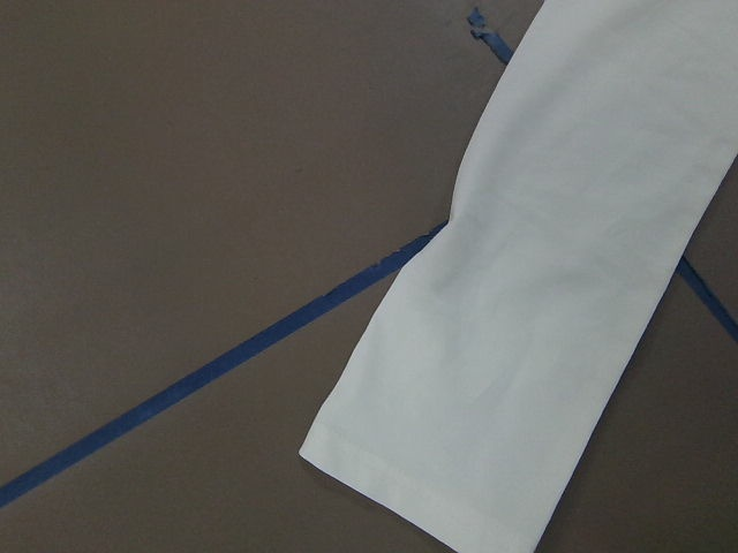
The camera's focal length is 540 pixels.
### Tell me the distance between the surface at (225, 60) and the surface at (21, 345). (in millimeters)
212 mm

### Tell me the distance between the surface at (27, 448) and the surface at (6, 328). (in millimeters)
71 mm

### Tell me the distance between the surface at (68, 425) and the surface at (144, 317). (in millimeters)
70 mm

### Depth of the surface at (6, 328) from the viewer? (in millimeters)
311 mm

